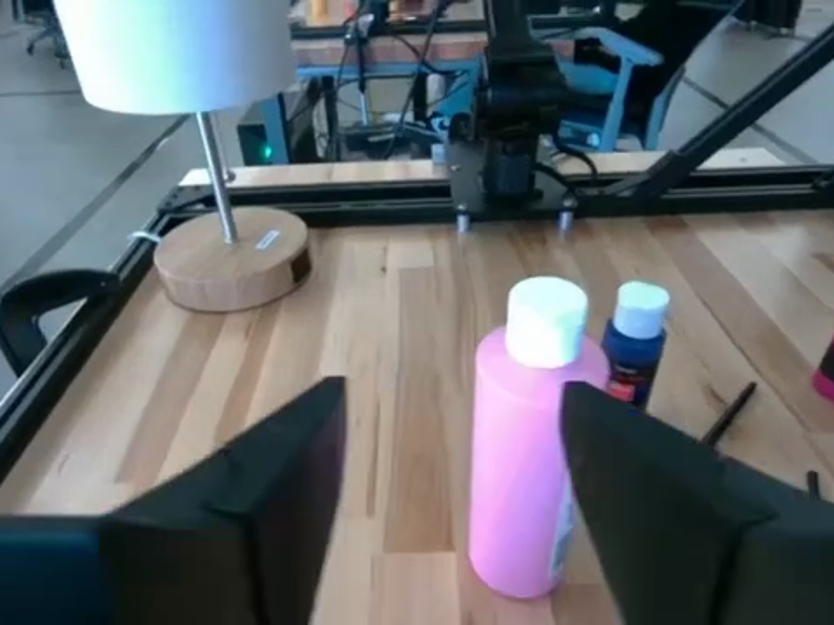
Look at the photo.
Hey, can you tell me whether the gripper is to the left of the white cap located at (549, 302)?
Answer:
Yes.
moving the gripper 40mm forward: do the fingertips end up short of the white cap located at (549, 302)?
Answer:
Yes.
